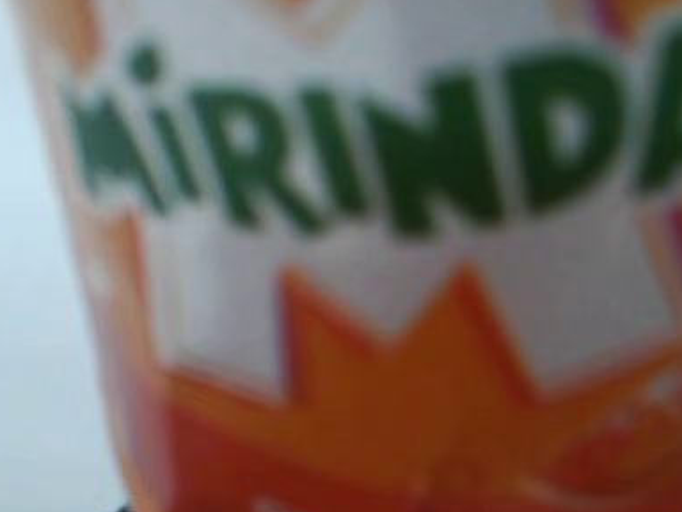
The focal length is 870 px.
What's the straight distance from the surface at (52, 333) over to the surface at (109, 461)?
a. 11.8 cm
b. 4.2 cm
c. 7.0 cm
b
What's the straight distance from the surface at (103, 488) over to the surface at (36, 329)?
a. 5.0 cm
b. 9.6 cm
a
What's the straight distance from the surface at (89, 409) over to the surface at (70, 504)?
a. 2.4 cm
b. 3.5 cm
a
